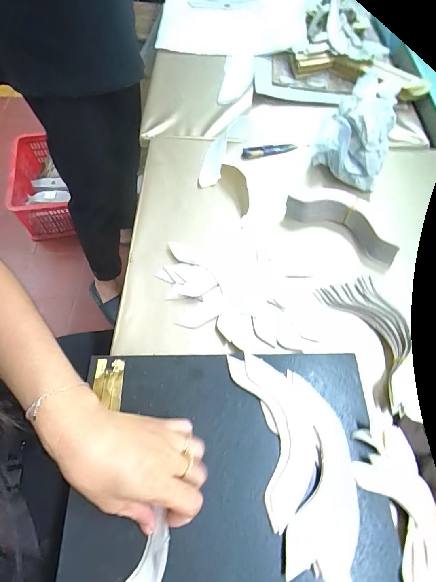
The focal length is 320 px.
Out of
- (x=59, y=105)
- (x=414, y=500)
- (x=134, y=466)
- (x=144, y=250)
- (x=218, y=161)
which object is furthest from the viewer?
(x=59, y=105)

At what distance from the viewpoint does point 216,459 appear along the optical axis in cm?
32.3

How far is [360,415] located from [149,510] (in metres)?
0.232

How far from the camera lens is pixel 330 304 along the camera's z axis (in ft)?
1.415

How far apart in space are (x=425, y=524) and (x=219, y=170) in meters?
0.508

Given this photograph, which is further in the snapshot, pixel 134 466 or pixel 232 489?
pixel 232 489

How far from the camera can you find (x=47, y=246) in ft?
4.304

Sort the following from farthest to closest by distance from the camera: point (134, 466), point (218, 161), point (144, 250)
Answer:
point (218, 161), point (144, 250), point (134, 466)

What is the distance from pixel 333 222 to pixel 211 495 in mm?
399

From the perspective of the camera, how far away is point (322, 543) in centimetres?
28.8

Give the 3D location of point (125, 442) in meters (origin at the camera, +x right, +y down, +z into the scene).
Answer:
(-0.075, 0.123, 0.261)

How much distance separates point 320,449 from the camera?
12.72 inches

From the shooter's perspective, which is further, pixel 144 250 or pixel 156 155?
pixel 156 155

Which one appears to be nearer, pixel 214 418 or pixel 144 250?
pixel 214 418

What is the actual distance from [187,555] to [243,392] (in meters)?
0.151

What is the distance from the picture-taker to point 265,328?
1.344 ft

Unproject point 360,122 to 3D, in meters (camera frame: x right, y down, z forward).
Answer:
(0.211, -0.249, 0.479)

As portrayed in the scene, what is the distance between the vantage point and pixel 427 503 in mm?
315

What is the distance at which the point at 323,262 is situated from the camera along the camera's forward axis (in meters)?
0.465

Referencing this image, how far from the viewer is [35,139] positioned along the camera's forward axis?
1300 mm

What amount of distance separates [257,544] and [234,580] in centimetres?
3.3

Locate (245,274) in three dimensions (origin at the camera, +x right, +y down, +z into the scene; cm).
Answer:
(3.8, -2.2, 43.9)

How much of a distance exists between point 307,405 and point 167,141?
1.566 ft
